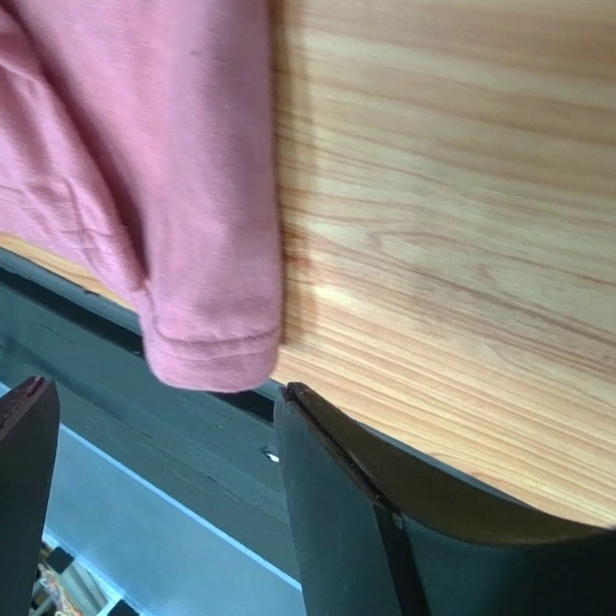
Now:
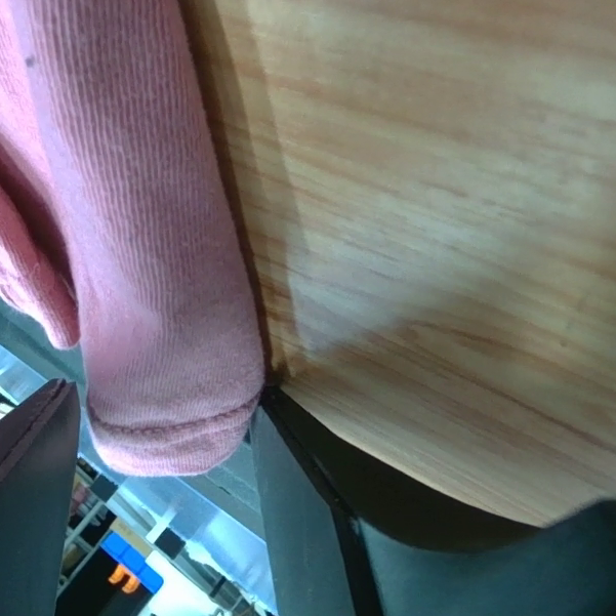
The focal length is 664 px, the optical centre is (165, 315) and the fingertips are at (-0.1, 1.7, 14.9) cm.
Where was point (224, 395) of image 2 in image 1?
[254, 317]
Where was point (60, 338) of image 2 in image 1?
[129, 284]
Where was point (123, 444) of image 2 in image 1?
[178, 355]
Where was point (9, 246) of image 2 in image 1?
[105, 212]
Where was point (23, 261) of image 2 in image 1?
[113, 224]
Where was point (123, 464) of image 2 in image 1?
[175, 378]
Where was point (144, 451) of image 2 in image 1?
[192, 362]
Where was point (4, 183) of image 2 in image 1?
[103, 172]
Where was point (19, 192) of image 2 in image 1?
[113, 179]
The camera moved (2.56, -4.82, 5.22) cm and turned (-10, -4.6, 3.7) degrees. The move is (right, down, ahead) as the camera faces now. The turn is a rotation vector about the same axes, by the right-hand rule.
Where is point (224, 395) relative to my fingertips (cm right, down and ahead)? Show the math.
Same point in image 1: (254, 317)
Lens distortion: small
Corrected for the turn = (254, 317) rotated by (10, 4.6, -3.7) degrees = (307, 191)
Parallax in y = 191 - 395 = -204 px
Pixels from centre = 191 - 315 = -124 px
Depth = (focal length * move down - pixels from centre * move ahead) / parallax = (664 * (-4.82) - (-124) * 5.22) / (-204) = (-3200.48 - (-647.28)) / (-204) = -2553.2 / (-204) = 12.5 cm
Right of the camera = (x - centre x) * depth / focal length = (224 - 165) * 12.5 / 664 = 1.1 cm
Down from the camera = (y - centre y) * depth / focal length = (395 - 315) * 12.5 / 664 = 1.5 cm
Offset = (right, down, depth) - fingertips = (1.1, 1.5, 12.5) - (-0.1, 1.7, 14.9) = (1.2, -0.2, -2.4) cm
Is that point where the fingertips would close? no
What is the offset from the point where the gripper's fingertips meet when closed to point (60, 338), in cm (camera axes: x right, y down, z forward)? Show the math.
Same point in image 1: (129, 284)
Lens distortion: small
Corrected for the turn = (129, 284) rotated by (10, 4.6, -3.7) degrees = (176, 167)
Parallax in y = 167 - 338 = -171 px
Pixels from centre = 167 - 315 = -148 px
Depth = (focal length * move down - pixels from centre * move ahead) / parallax = (664 * (-4.82) - (-148) * 5.22) / (-171) = (-3200.48 - (-772.56)) / (-171) = -2427.92 / (-171) = 14.2 cm
Right of the camera = (x - centre x) * depth / focal length = (60 - 165) * 14.2 / 664 = -2.2 cm
Down from the camera = (y - centre y) * depth / focal length = (338 - 315) * 14.2 / 664 = 0.5 cm
Offset = (right, down, depth) - fingertips = (-2.2, 0.5, 14.2) - (-0.1, 1.7, 14.9) = (-2.1, -1.2, -0.7) cm
Is that point where the fingertips would close? maybe
